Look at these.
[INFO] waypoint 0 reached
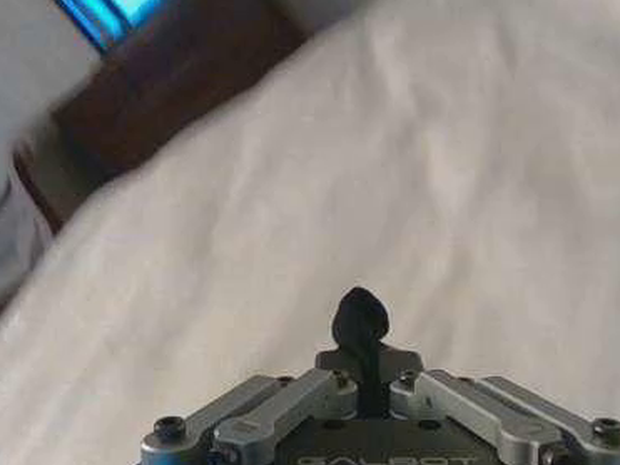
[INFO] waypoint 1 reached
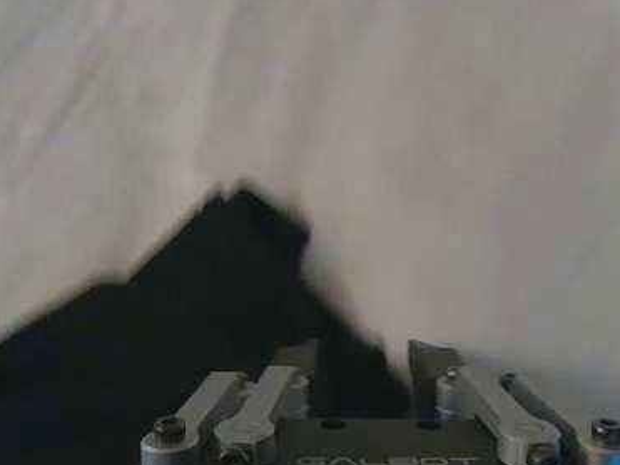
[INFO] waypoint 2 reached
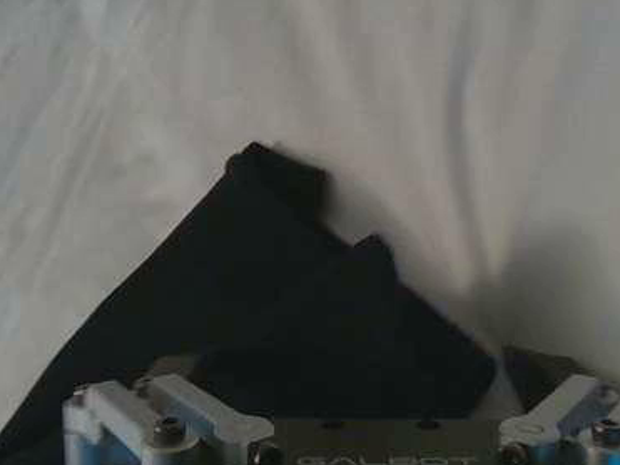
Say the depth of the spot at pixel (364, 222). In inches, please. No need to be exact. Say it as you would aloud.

Ten inches.

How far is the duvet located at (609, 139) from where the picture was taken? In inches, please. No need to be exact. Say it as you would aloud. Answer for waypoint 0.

Seventeen inches.

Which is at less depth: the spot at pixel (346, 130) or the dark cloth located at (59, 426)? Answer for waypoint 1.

The dark cloth located at (59, 426).

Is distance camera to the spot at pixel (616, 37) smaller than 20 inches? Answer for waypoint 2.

Yes.

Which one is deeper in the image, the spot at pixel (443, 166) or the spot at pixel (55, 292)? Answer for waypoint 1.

The spot at pixel (55, 292).

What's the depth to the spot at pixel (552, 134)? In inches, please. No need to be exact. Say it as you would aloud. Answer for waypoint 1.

Eleven inches.

